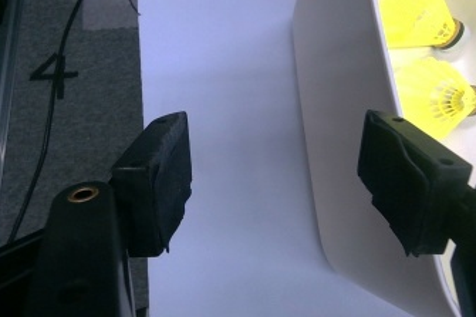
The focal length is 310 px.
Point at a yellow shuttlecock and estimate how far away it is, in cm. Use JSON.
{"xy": [439, 100], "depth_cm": 24.3}
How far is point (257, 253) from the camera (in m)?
0.23
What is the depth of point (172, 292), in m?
0.22
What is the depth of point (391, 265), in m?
0.12
